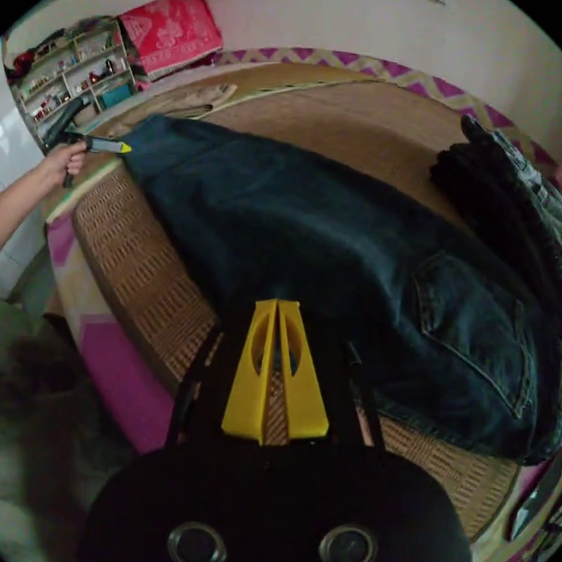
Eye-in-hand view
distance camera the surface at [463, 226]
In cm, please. 28 centimeters
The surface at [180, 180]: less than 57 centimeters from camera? yes
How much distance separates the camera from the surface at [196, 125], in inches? 16 inches
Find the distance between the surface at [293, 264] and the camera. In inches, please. 8 inches
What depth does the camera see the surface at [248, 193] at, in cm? 27 centimeters
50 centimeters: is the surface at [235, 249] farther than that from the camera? no
